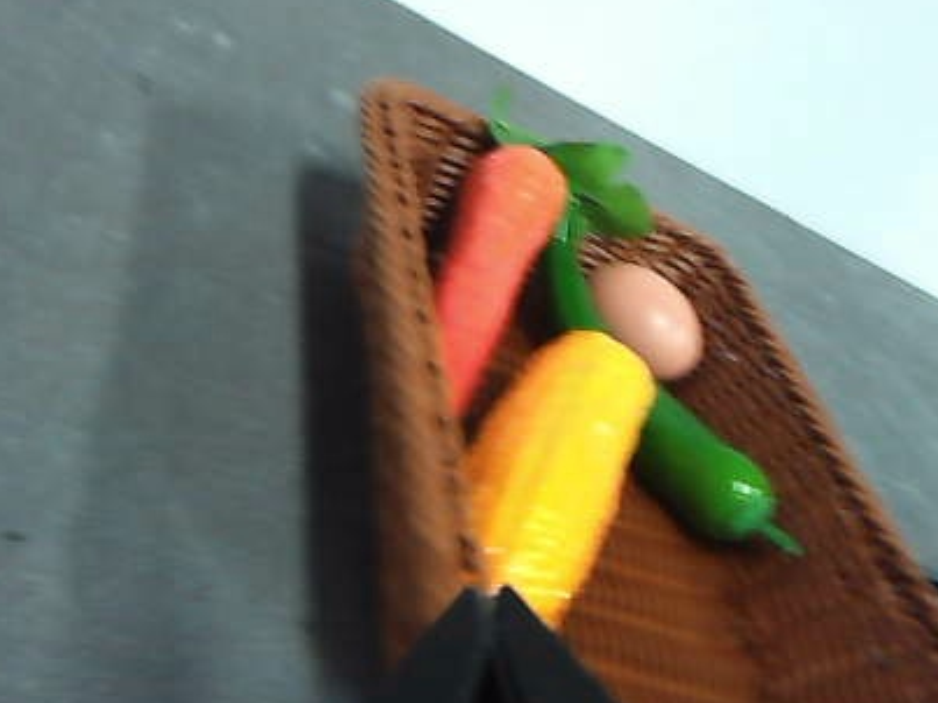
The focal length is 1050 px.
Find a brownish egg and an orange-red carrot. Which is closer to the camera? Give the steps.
Brownish egg: pixel (648, 317), depth ≈ 43.3 cm
Orange-red carrot: pixel (499, 259), depth ≈ 37.0 cm
Depths: 37.0 < 43.3
Answer: orange-red carrot
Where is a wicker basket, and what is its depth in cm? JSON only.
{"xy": [846, 662], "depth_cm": 33.6}
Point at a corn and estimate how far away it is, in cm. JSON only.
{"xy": [557, 466], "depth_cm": 29.1}
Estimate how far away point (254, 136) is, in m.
0.46
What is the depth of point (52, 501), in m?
0.26
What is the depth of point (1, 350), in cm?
28.3
